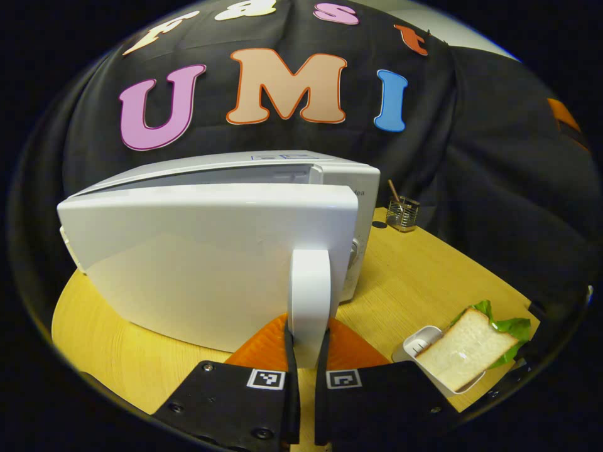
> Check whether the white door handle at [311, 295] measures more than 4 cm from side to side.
No.
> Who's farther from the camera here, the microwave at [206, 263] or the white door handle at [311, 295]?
Probably the microwave.
